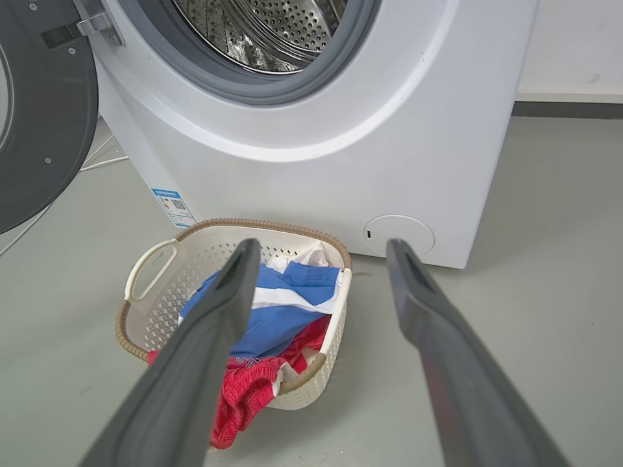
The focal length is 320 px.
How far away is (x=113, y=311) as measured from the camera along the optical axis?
0.638 meters

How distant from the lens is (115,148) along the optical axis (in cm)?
115.6

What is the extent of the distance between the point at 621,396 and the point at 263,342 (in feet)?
1.593

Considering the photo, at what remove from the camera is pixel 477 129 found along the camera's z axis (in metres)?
0.356

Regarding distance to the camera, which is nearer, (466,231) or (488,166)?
(488,166)

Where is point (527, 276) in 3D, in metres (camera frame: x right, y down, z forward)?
(0.374, 0.075, 0.544)

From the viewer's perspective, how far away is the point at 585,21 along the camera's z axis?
685 millimetres

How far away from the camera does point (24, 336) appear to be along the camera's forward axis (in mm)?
638

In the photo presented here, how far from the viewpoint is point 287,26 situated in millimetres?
702

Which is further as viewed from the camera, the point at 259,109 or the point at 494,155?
the point at 259,109

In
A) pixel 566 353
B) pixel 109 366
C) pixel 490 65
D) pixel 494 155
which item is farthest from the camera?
pixel 109 366

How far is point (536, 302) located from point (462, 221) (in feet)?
0.664

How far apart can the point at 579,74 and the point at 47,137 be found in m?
1.114

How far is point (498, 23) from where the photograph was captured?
0.278 metres

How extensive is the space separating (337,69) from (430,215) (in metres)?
0.243

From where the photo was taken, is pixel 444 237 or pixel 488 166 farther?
pixel 444 237

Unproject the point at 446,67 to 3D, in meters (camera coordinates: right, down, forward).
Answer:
(0.136, -0.169, 0.319)

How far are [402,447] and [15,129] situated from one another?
0.646 meters

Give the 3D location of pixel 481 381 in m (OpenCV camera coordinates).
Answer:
(0.034, 0.030, 0.063)

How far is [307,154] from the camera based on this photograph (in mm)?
463

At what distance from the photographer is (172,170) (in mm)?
586

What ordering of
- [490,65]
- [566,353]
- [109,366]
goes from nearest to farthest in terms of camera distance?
[490,65] < [566,353] < [109,366]

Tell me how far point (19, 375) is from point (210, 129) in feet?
1.883
